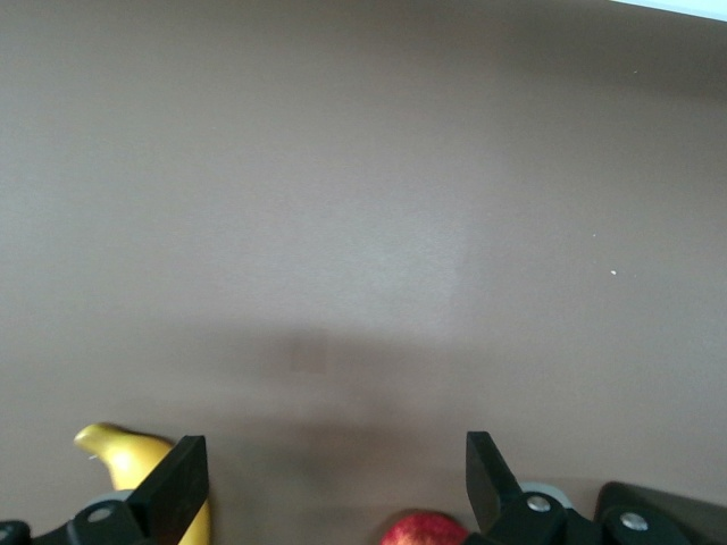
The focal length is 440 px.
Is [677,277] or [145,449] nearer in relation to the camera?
[145,449]

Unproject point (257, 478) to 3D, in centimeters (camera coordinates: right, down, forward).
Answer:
(-7.3, 13.3, 29.0)

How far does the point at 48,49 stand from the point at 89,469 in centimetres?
28.4

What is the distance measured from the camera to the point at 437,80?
0.31 meters

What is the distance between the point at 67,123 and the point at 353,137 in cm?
19.5

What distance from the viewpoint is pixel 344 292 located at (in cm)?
29.8

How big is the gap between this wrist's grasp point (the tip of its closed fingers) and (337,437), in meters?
0.14

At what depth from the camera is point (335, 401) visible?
11.58 inches

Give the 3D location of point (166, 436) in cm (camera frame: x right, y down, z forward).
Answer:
(-13.3, 10.5, 28.9)

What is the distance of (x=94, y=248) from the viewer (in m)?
0.29

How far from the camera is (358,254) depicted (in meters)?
0.30

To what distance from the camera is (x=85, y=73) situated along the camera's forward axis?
0.979 feet

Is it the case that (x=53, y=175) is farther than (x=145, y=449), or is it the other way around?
(x=53, y=175)

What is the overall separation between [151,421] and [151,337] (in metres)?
0.06

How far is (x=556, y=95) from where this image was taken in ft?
1.01

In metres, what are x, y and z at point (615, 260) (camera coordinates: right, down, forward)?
(0.173, -0.012, 0.305)

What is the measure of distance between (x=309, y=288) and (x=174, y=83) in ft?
0.56

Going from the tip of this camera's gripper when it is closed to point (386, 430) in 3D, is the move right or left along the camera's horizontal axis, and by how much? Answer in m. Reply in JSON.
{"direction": "right", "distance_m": 0.024}

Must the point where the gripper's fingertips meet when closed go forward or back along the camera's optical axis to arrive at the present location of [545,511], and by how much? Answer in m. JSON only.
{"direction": "back", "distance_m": 0.064}

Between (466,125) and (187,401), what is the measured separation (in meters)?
0.27

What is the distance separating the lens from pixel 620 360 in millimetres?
302

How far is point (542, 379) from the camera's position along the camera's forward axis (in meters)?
0.30

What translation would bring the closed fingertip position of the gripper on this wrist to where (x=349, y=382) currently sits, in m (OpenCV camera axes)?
(-0.002, 0.008, 0.131)

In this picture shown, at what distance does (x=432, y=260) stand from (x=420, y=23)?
168mm

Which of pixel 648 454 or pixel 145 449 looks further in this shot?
pixel 648 454
